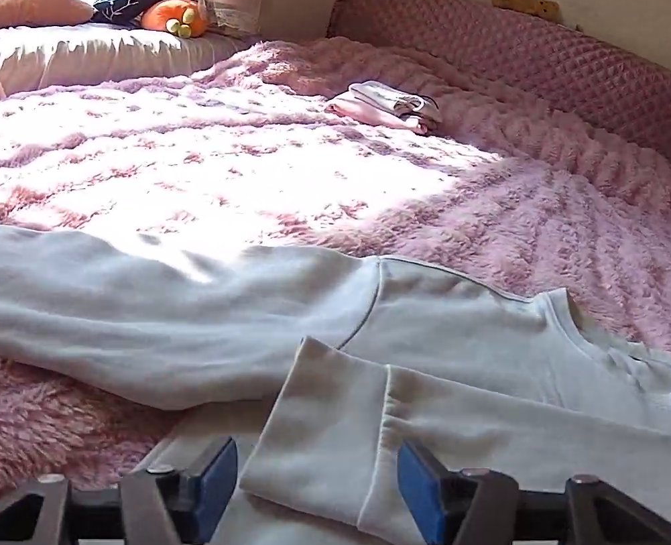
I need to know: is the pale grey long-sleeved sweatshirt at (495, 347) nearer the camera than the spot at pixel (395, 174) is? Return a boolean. True
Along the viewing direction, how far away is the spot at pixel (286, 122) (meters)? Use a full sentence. From the lens, the spot at pixel (286, 122) is about 1.00 m away.
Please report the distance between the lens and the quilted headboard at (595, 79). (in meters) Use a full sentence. The z-distance from the camera to the quilted headboard at (595, 79) is 1.67 m.
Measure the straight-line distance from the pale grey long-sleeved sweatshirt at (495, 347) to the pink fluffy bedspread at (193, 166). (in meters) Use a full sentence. The distance from the pale grey long-sleeved sweatshirt at (495, 347) to the pink fluffy bedspread at (193, 166) is 0.43 m.
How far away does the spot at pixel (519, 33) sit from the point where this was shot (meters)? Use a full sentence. The spot at pixel (519, 33) lies at roughly 1.80 m from the camera.
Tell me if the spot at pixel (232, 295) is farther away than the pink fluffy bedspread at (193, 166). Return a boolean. False
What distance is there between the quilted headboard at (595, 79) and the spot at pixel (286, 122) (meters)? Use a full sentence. The direct distance between the quilted headboard at (595, 79) and the spot at pixel (286, 122) works out to 1.37 m.
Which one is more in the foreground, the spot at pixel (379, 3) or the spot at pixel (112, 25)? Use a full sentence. The nearer to the camera, of the spot at pixel (379, 3) and the spot at pixel (112, 25), is the spot at pixel (112, 25).
